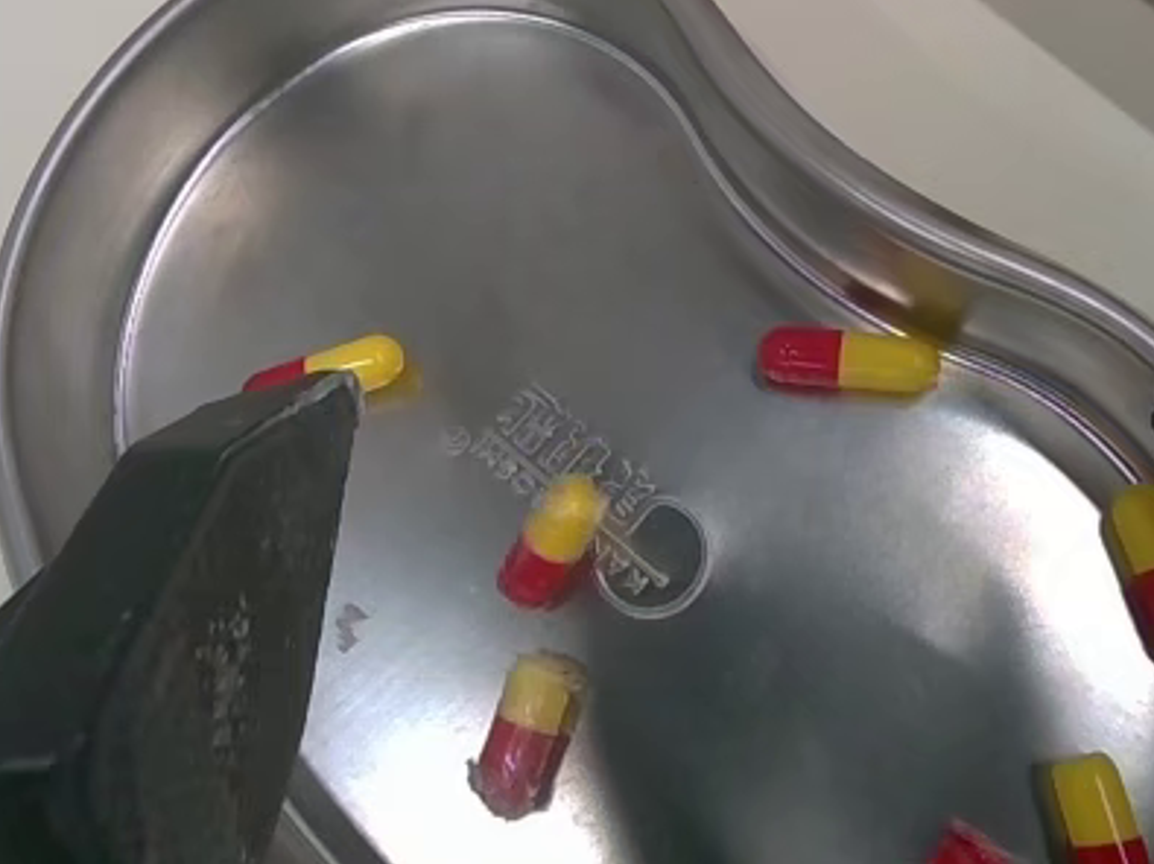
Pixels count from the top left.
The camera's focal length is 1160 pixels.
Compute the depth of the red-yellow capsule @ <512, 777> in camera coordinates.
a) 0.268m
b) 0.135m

b) 0.135m

